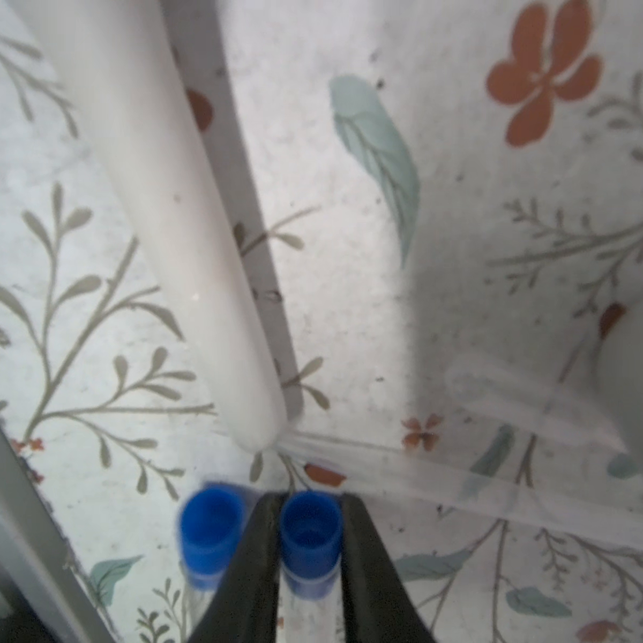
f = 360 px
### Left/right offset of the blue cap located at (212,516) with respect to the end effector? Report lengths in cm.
Estimate: 2.3 cm to the left.

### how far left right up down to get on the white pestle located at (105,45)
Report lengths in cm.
Translate 2.5 cm to the left and 9.5 cm up.

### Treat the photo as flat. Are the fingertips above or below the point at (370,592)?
In the photo, the fingertips are above the point at (370,592).

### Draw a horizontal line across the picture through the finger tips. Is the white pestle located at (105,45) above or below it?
In the picture, the white pestle located at (105,45) is above the finger tips.

